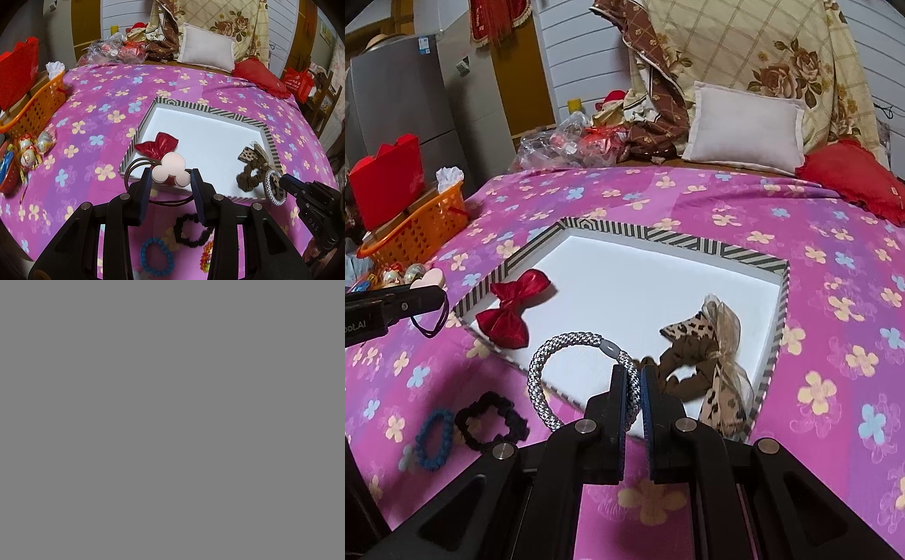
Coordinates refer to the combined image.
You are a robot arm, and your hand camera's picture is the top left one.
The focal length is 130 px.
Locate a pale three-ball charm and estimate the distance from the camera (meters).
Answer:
(170, 170), 0.119 meters

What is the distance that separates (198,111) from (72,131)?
13.42 inches

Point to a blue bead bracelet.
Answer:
[156, 257]

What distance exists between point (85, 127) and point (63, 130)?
0.246ft

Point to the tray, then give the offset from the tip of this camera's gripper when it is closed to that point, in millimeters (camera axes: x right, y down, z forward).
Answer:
(272, 141), offset (264, -32, 142)

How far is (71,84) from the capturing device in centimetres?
42.8

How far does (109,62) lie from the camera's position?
2.042ft

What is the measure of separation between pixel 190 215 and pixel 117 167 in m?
0.160

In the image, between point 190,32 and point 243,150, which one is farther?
point 190,32

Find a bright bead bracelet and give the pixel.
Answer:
[206, 255]

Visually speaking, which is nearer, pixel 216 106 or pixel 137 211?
pixel 137 211

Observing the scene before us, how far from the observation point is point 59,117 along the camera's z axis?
320 mm

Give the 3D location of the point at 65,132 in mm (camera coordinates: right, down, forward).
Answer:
(-284, -21, 274)

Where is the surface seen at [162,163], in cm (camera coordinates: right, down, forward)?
(-0.8, 2.1, 12.1)

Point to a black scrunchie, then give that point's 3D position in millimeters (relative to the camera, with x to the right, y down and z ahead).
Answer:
[192, 229], at (35, 143, 178)

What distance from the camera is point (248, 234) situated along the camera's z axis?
2.01 inches

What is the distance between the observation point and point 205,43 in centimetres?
71.0

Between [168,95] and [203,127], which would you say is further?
[168,95]

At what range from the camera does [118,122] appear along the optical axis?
1.037 ft

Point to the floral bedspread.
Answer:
(90, 103)

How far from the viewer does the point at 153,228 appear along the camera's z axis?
0.577 feet

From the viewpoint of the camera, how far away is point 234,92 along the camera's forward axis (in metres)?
0.486

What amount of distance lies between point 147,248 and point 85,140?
0.873 feet
